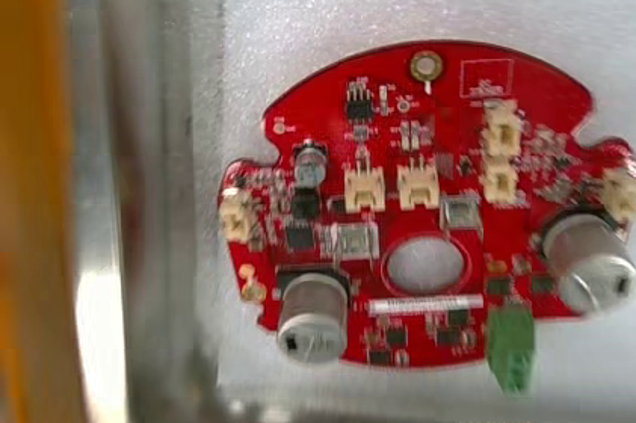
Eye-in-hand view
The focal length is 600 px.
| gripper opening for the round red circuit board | 9 centimetres |
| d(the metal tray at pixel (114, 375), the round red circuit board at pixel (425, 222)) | 8 centimetres |
